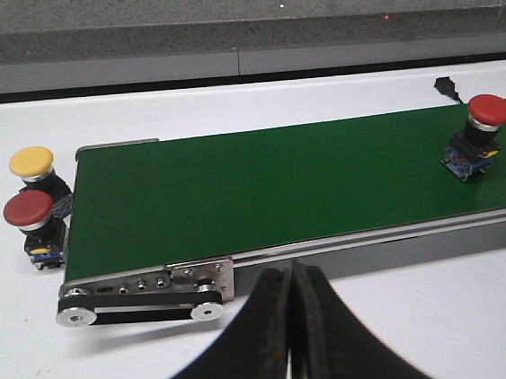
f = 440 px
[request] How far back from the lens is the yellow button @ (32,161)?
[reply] The camera is 16.4 in from the yellow button @ (32,161).
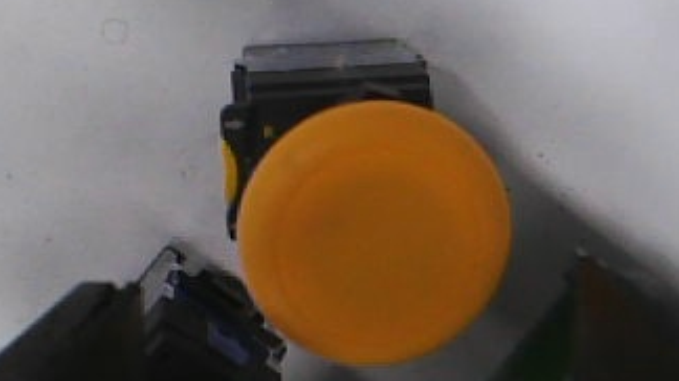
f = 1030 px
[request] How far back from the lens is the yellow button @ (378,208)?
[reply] The camera is 5.6 in from the yellow button @ (378,208).
